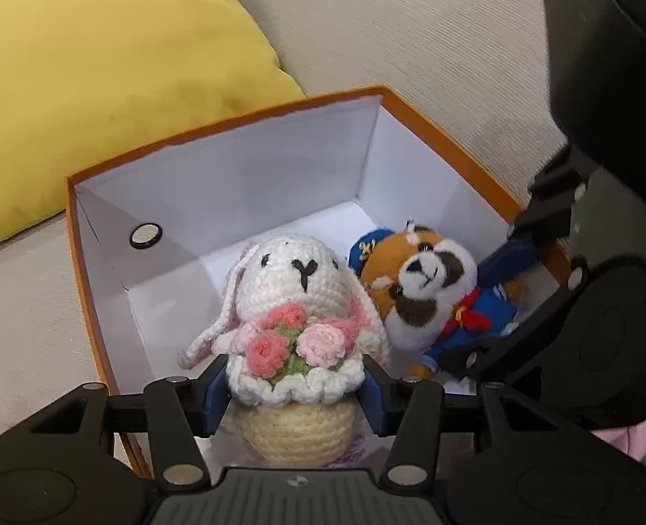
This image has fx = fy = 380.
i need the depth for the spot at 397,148 25.5 centimetres
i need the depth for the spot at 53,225 29.2 centimetres
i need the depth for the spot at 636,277 7.2 centimetres
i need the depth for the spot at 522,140 19.4 centimetres
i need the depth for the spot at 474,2 19.0 centimetres
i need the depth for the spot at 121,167 18.3 centimetres
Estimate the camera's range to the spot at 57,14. 27.9 centimetres
